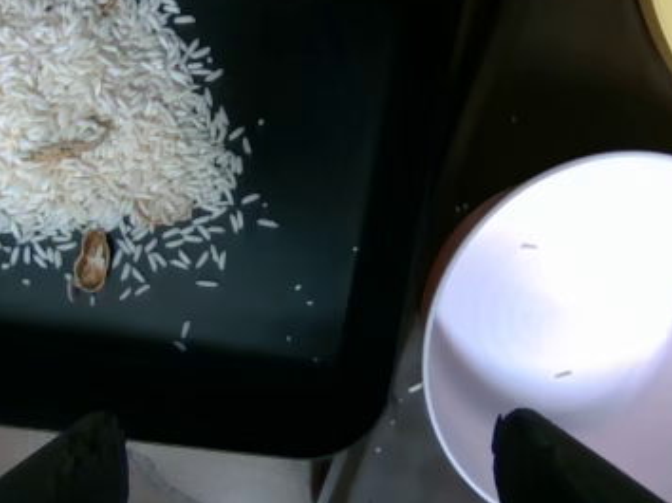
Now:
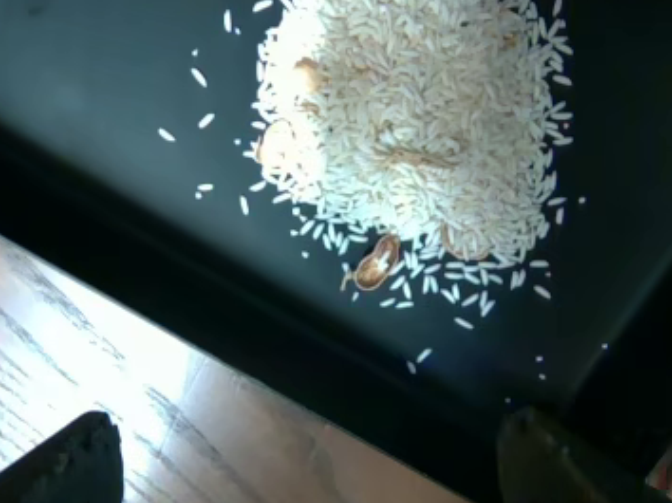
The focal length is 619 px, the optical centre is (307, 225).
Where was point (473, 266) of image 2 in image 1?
[188, 227]
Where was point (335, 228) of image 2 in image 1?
[41, 246]
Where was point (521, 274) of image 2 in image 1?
[238, 215]
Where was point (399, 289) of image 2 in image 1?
[130, 277]
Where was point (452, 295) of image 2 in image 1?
[182, 261]
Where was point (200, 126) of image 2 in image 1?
out of view
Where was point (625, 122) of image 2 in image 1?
[264, 32]
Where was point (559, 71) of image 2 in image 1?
[177, 13]
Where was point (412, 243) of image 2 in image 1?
[120, 229]
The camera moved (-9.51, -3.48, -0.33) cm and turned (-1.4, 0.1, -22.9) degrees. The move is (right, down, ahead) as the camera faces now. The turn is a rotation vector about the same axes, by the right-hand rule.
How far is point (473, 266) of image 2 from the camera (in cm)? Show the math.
Same point in image 1: (188, 227)
Lens distortion: small
Without the rotation = (188, 227) rotated by (1.4, -0.1, 22.9) degrees = (198, 166)
Parallax in x = 198 − 473 = -275 px
Pixels from centre = 198 − 307 = -109 px
Depth = (focal length × move right − pixels from centre × move ahead) ÷ parallax = (619 × (-9.51) − (-109) × (-0.33)) ÷ (-275) = (-5886.69 − 35.97) ÷ (-275) = -5922.66 ÷ (-275) = 21.5 cm
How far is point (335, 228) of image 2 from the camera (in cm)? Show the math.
Same point in image 1: (41, 246)
Lens distortion: small
Without the rotation = (41, 246) rotated by (1.4, -0.1, 22.9) degrees = (55, 126)
Parallax in x = 55 − 335 = -280 px
Pixels from centre = 55 − 307 = -252 px
Depth = (focal length × move right − pixels from centre × move ahead) ÷ parallax = (619 × (-9.51) − (-252) × (-0.33)) ÷ (-280) = (-5886.69 − 83.16) ÷ (-280) = -5969.85 ÷ (-280) = 21.3 cm
